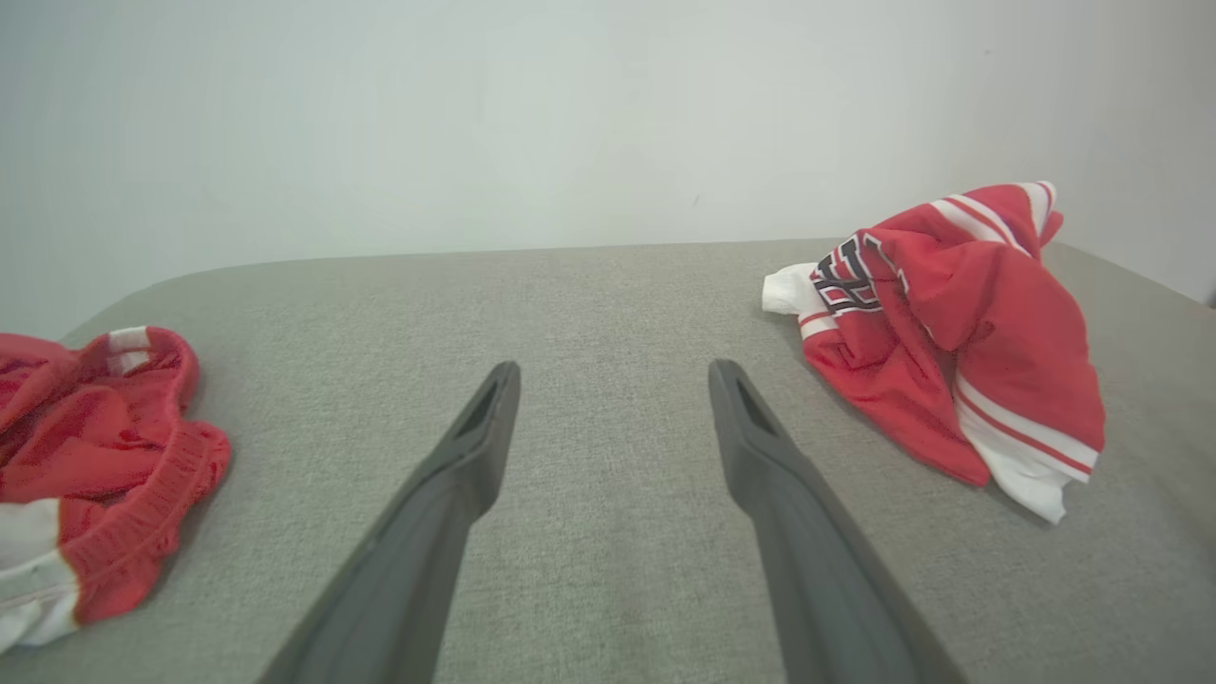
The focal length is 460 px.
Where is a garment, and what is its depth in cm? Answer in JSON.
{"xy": [960, 332], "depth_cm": 21.6}
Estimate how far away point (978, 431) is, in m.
0.22
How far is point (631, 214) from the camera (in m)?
0.63
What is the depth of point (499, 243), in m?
0.62
